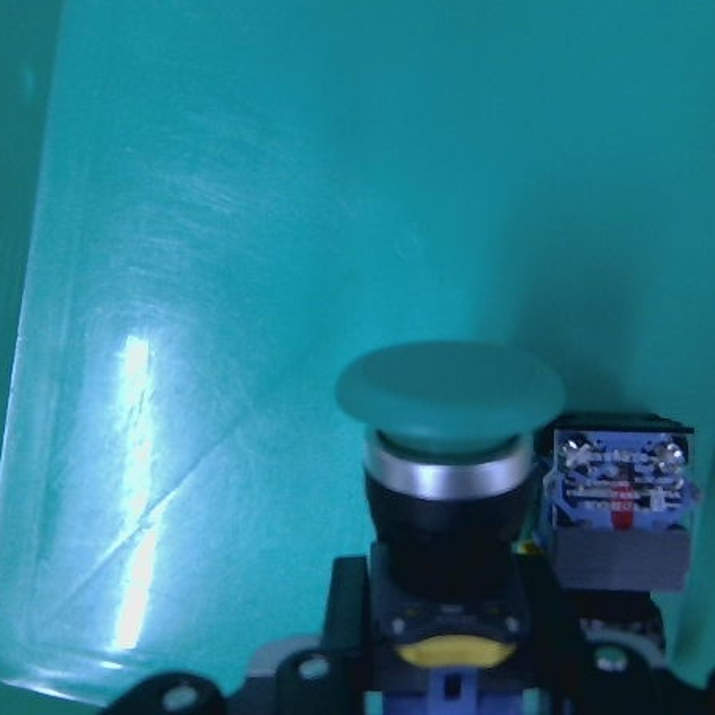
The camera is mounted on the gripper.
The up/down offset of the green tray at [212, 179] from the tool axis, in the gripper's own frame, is 3.7 in up.
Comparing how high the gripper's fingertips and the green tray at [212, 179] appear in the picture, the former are lower.
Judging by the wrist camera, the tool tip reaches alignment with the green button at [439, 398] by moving up.
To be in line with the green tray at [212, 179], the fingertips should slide 2.3 in left.
